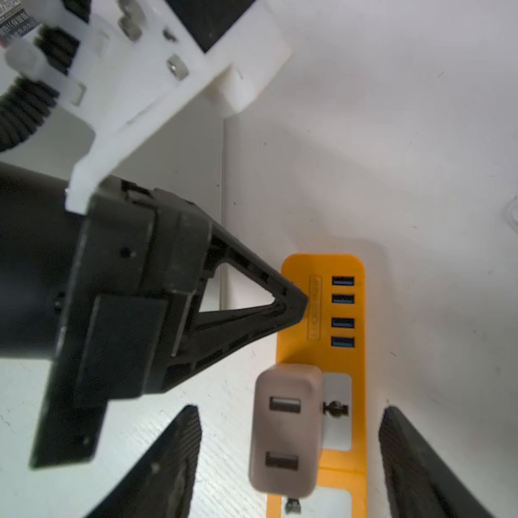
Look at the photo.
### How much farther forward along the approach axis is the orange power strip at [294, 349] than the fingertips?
Estimated 6.3 cm.

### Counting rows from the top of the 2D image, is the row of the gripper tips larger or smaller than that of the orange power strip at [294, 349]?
The row number is larger for the gripper tips.

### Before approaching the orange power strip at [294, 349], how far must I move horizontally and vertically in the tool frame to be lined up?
It's 0.6 cm right and 2.9 cm down in the gripper's frame.

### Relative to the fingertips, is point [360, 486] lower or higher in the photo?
Point [360, 486] is lower in the photo.

